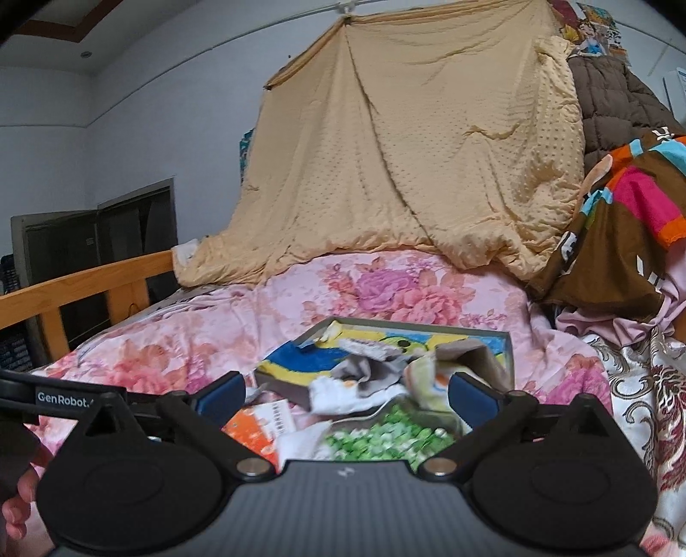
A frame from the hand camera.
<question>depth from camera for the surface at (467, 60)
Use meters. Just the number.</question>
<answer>0.858</answer>
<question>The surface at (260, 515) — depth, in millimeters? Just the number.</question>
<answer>42</answer>
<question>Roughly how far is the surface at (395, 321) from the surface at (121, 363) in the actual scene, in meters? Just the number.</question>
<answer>0.503</answer>
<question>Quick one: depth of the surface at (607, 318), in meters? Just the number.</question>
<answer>0.376</answer>
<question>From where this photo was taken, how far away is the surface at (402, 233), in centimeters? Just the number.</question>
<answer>76.1</answer>
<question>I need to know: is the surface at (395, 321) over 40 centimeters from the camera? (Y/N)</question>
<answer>Y</answer>
